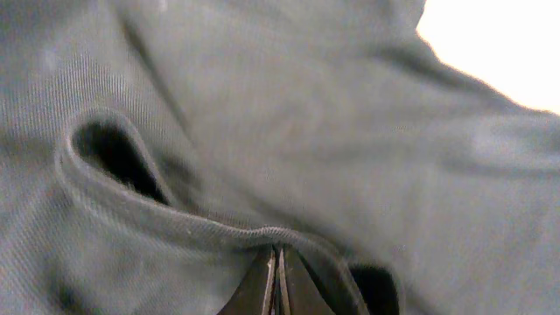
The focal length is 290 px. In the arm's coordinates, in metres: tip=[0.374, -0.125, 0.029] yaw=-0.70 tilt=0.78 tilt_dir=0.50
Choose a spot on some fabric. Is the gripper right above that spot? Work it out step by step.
Fabric: at (234, 126)
Going straight down, the gripper lands at: (246, 250)
Gap right in the picture ≈ -0.009 m
Gap up in the picture ≈ 0.062 m
Picture right, in the arm's axes = (cos(yaw), sin(yaw)) = (cos(-0.70), sin(-0.70)) = (0.765, -0.644)
Picture up, in the arm's axes = (-sin(yaw), cos(yaw)) = (0.644, 0.765)
Move = gap right · picture right + gap up · picture up = -0.009 · (0.765, -0.644) + 0.062 · (0.644, 0.765) = (0.033, 0.053) m
New position = tip + move = (0.374, -0.125) + (0.033, 0.053) = (0.407, -0.072) m
Length of the move = √(0.033² + 0.053²) = 0.062 m
Lined up (within 0.02 m)? 0.062 ≥ 0.02, so no
